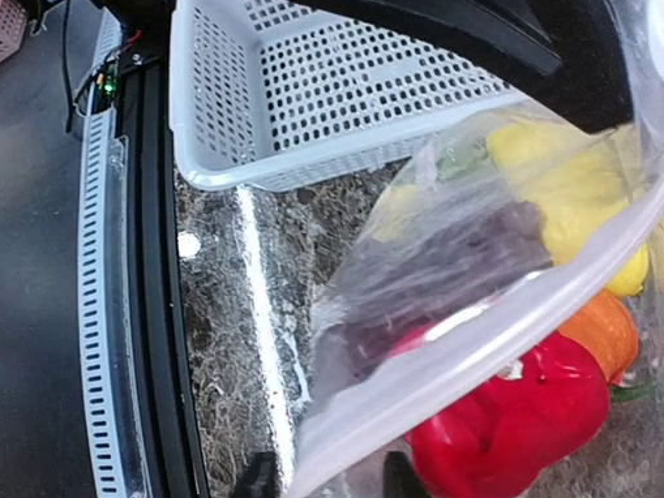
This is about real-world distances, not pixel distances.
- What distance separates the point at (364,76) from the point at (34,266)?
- Approx. 418 millimeters.
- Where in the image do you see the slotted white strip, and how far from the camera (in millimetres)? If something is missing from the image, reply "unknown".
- (101,322), 393 millimeters
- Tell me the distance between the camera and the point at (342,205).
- Approx. 374 millimeters.
